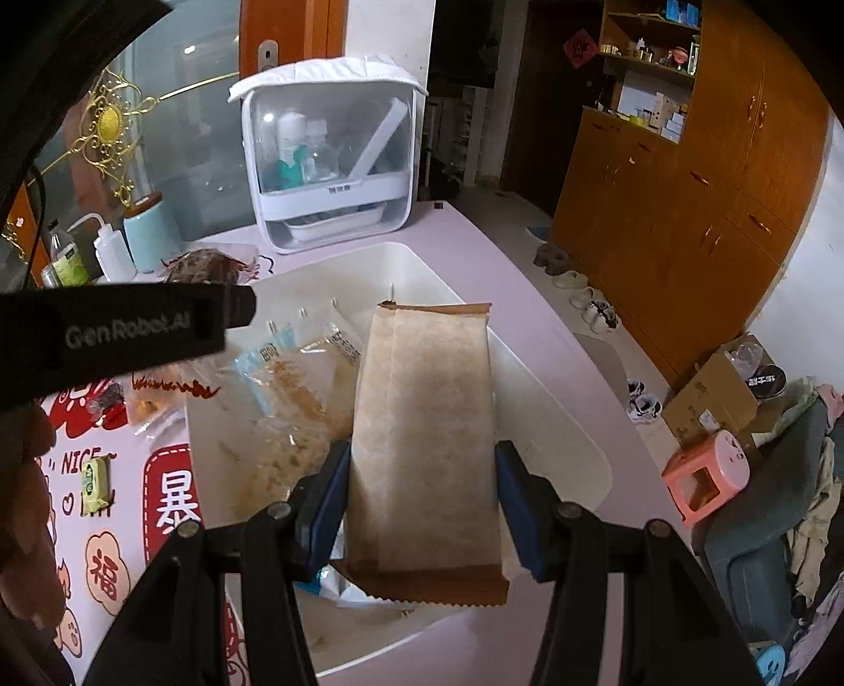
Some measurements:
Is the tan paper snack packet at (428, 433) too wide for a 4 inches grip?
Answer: No
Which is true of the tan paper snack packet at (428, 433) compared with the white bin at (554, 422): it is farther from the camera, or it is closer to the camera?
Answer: Closer
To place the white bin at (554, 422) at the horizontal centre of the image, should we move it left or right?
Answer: Left
